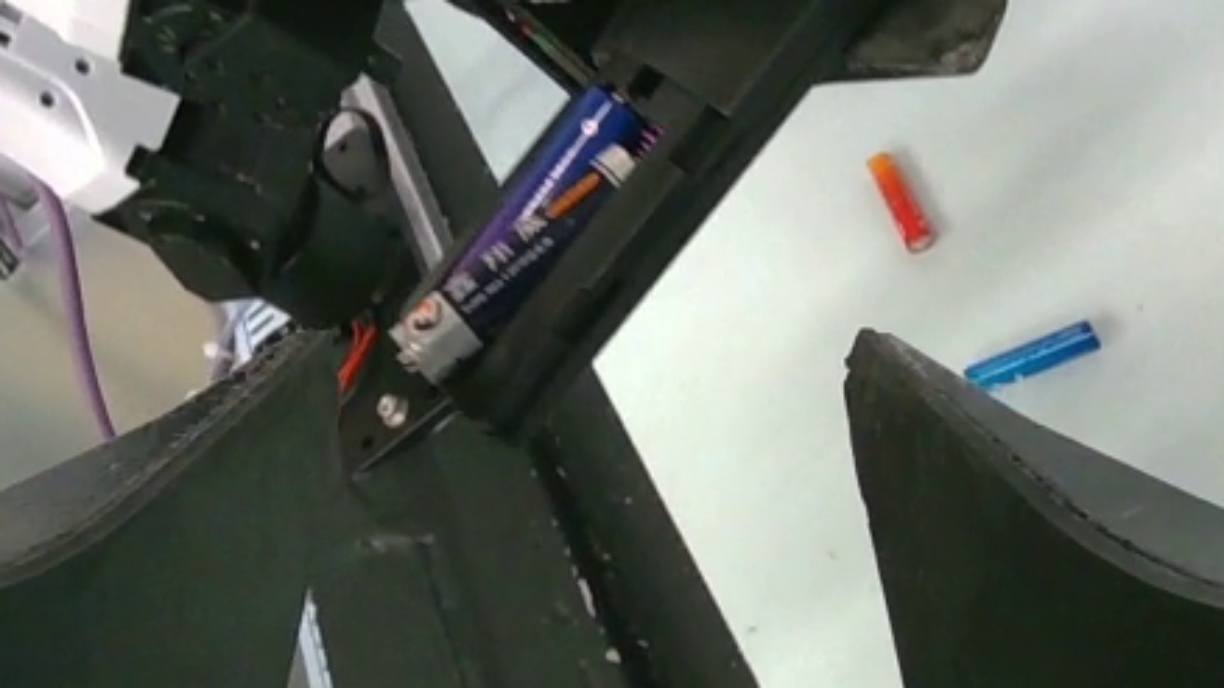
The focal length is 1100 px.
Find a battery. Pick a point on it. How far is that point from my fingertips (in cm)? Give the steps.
Where the fingertips would meet: at (590, 355), depth ≈ 14.9 cm
Battery: at (484, 292), depth ≈ 15.9 cm
Ahead = object depth - fingertip depth = 15.9 - 14.9 = 1.0 cm
Right of the fingertips ≈ -1.5 cm
Down from the fingertips ≈ -0.8 cm
Distance = √(ahead² + right² + down²) = √(1.0² + (-1.5)² + (-0.8)²) = 2.0 cm
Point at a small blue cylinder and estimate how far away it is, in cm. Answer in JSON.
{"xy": [1074, 342], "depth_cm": 35.2}
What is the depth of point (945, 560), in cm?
10.9
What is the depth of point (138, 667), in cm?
8.8
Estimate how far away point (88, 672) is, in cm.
7.9
